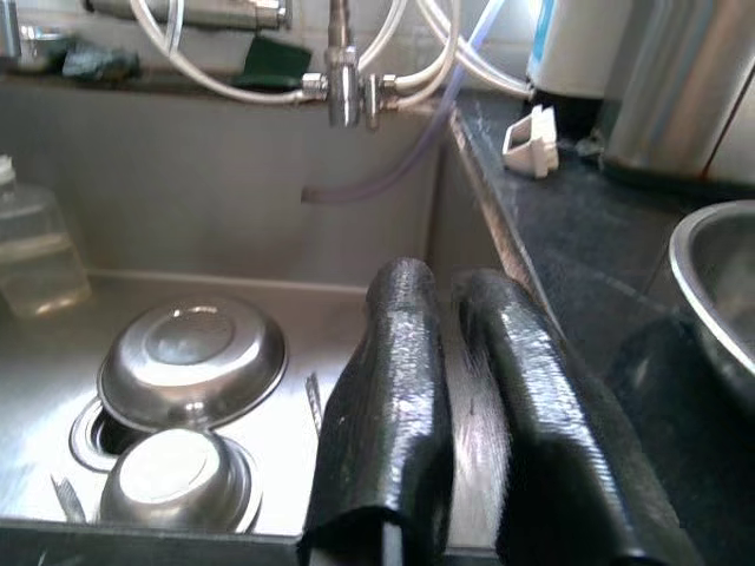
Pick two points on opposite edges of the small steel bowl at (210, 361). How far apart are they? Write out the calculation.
Real span ≈ 17.6 cm
Endpoints: (102, 367), (284, 358)
Apparent span = √((284 − 102)² + (367 − 358)²) = 182 px
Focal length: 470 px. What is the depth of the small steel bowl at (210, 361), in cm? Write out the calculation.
Depth = focal length × real span ÷ apparent span = 470 × 17.6 ÷ 182 = 45.5 cm
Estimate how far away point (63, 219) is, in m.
0.490
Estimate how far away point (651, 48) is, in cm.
28.0
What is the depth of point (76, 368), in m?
0.465
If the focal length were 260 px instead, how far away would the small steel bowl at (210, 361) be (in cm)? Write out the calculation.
Depth = focal length × real span ÷ apparent span = 260 × 17.6 ÷ 182 = 25.1 cm
